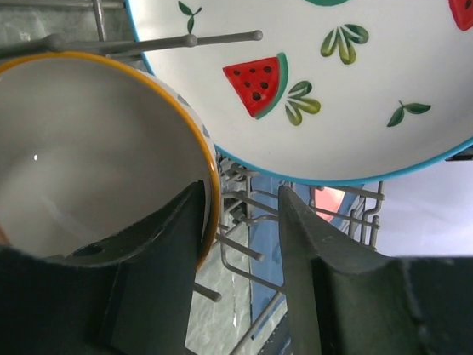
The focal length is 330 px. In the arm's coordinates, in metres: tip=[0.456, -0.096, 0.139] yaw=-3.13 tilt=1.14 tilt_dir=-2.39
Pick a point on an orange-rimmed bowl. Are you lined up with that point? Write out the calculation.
Orange-rimmed bowl: pixel (91, 142)
Spot straight below the gripper: (81, 156)
Gap right in the image ≈ -0.032 m (measured parallel to the ground, though from here the point appears right of the landing spot)
Gap up in the image ≈ 0.021 m
Image right, in the arm's axes = (cos(yaw), sin(yaw)) = (cos(-3.13), sin(-3.13)) = (-1.000, -0.012)
Image up, in the arm's axes = (-sin(yaw), cos(yaw)) = (0.012, -1.000)
Move = gap right × image right + gap up × image up = -0.032 × (-1.000, -0.012) + 0.021 × (0.012, -1.000) = (0.032, -0.021) m
Goal = tip + move = (0.456, -0.096) + (0.032, -0.021) = (0.488, -0.117) m
Distance to move = √(0.032² + (-0.021)²) = 0.038 m
Lined up (within 0.02 m)? 0.038 ≥ 0.02, so no
